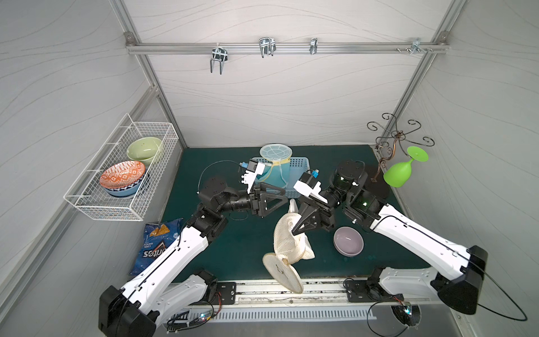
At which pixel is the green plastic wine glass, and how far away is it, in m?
(398, 174), 0.815 m
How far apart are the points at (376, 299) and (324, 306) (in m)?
0.177
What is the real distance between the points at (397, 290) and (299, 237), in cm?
36.3
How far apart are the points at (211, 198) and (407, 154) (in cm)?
69.9
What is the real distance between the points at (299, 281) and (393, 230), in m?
0.311
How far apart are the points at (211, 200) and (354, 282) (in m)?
0.638
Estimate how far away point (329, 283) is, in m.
0.788
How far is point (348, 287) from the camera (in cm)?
75.1
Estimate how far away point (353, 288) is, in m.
0.747
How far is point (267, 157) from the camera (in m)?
1.059
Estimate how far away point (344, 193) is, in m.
0.503
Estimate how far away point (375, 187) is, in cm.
103.7
